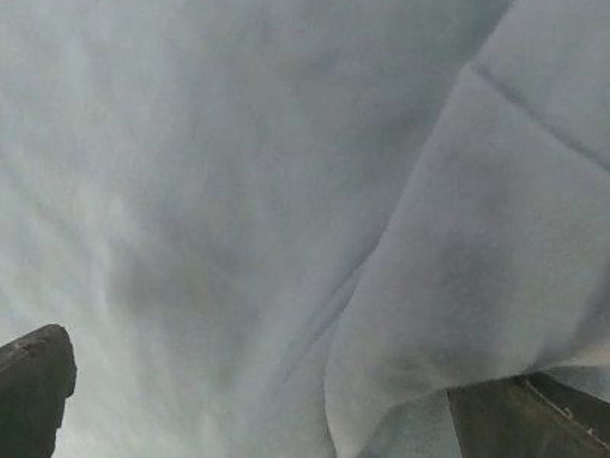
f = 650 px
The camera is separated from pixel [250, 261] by 6.0 inches.
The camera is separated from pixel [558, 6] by 4.6 inches.
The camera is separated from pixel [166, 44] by 5.6 inches.
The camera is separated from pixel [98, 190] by 6.1 inches.
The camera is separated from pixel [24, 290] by 6.5 inches.
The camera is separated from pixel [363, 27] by 5.3 inches.
